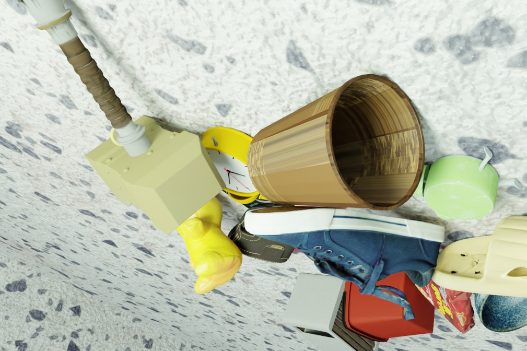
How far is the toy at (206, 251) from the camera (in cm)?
81.2
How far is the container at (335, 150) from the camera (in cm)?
52.5
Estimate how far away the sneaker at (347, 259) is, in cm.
60.9
